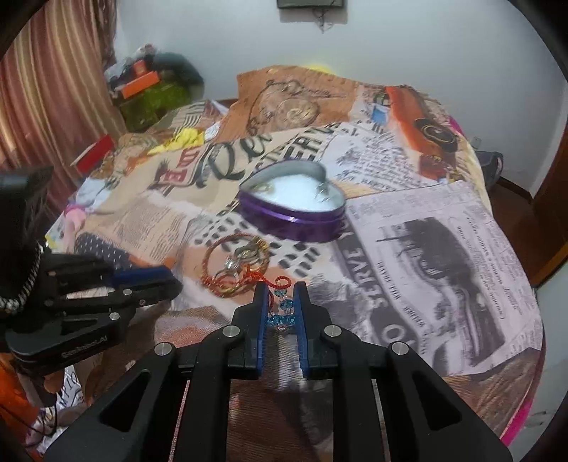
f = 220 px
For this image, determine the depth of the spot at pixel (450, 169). 27.5 cm.
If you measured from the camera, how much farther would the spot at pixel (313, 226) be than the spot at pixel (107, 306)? 8.5 cm.
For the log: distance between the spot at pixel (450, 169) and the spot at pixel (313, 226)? 29.9 cm.
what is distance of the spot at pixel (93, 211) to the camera 32.5 cm.
